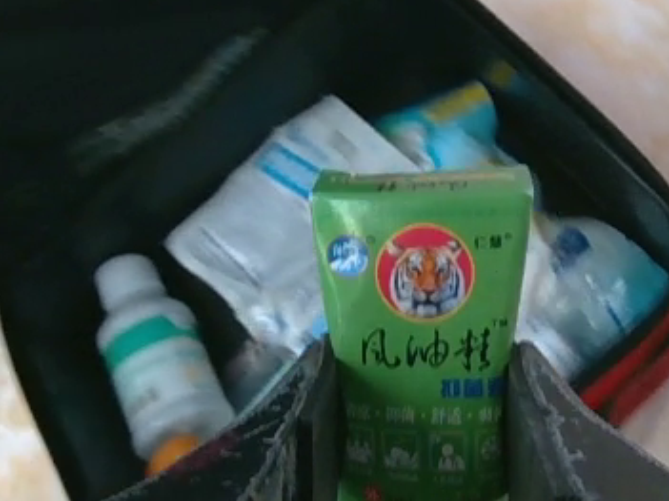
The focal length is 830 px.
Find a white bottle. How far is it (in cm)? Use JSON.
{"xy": [178, 408], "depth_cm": 36.3}
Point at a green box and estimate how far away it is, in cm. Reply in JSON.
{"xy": [424, 231], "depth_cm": 12.6}
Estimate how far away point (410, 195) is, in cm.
12.5
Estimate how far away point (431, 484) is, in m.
0.133
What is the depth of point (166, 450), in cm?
35.4
